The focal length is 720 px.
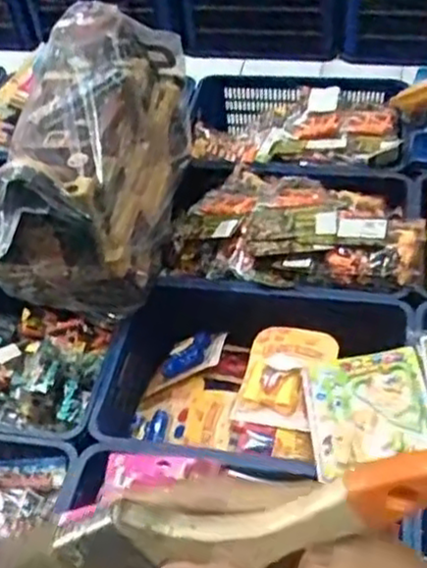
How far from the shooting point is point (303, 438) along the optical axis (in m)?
1.412

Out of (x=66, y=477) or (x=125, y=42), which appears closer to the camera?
(x=66, y=477)

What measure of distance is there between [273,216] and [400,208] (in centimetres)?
36.4

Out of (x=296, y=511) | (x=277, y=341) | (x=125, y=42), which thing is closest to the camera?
(x=296, y=511)

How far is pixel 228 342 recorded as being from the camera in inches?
65.26

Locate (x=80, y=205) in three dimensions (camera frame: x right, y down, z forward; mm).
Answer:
(-247, -144, 1346)

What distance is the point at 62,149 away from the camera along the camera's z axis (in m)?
1.416

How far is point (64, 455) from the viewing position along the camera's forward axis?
139.6 cm

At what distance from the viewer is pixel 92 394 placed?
154.0 centimetres

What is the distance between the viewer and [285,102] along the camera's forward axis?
2.250m

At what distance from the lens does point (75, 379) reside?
1576mm

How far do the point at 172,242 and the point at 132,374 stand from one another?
351 mm

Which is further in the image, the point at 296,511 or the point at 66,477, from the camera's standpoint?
the point at 66,477

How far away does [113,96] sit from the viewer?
1.549m

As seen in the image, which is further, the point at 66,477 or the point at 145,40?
the point at 145,40

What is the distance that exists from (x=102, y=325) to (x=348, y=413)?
0.633m

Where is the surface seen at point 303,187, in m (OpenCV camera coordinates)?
(0.233, -0.246, 1.861)

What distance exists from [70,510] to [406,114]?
135.1 centimetres

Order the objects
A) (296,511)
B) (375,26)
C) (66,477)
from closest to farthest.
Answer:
(296,511) → (66,477) → (375,26)

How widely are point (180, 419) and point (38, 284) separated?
16.54 inches

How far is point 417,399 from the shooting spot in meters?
1.338

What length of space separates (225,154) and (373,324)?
0.807 meters

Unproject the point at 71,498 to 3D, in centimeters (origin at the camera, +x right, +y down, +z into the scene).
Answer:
(-26.3, 39.6, 130.7)
